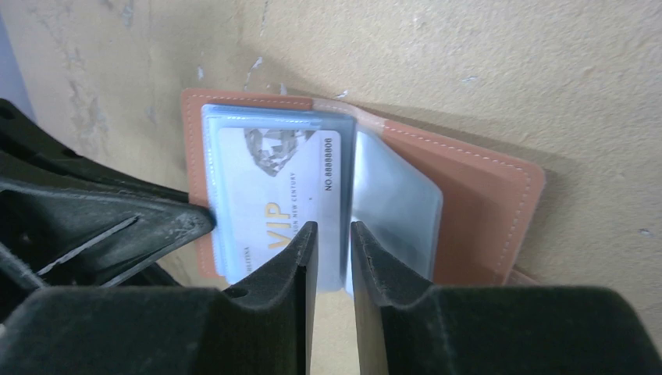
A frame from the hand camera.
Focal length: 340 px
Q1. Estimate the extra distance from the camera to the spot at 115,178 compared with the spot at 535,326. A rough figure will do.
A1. 14 cm

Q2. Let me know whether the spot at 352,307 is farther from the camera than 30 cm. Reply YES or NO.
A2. NO

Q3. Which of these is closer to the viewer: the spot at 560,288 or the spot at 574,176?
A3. The spot at 560,288

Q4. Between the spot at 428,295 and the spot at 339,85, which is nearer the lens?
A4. The spot at 428,295

